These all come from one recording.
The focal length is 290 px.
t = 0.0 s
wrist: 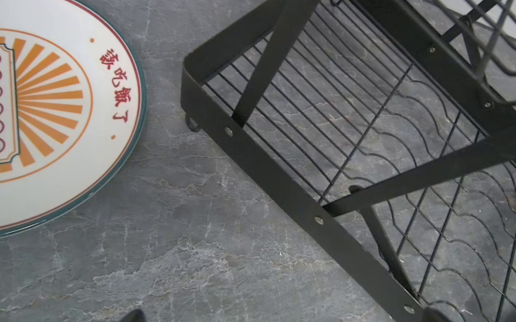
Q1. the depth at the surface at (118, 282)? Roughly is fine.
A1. 0.23 meters

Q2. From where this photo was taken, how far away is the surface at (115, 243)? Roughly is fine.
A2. 0.24 meters

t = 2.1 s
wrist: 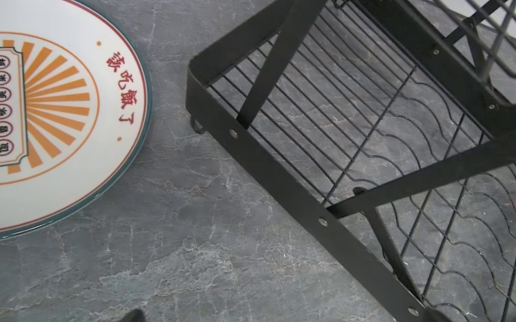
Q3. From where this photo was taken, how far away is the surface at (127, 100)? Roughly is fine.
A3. 0.26 meters

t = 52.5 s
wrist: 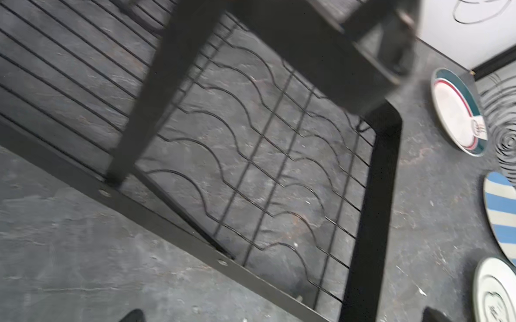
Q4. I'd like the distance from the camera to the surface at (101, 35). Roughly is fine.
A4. 0.30 meters

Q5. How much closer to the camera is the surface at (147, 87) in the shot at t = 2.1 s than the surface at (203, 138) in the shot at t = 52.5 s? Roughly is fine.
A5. 0.06 meters

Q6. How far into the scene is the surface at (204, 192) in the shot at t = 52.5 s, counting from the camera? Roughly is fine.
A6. 0.30 meters

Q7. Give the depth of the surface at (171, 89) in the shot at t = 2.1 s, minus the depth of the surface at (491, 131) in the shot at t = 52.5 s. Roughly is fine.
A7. -0.46 meters

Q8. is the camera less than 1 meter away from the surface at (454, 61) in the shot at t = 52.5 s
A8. yep

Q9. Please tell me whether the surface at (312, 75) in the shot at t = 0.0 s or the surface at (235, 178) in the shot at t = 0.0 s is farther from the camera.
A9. the surface at (312, 75) in the shot at t = 0.0 s

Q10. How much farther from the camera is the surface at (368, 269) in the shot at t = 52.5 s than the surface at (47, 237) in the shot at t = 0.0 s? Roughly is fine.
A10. 0.07 meters

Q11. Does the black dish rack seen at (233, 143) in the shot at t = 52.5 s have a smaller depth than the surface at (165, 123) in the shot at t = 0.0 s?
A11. nope

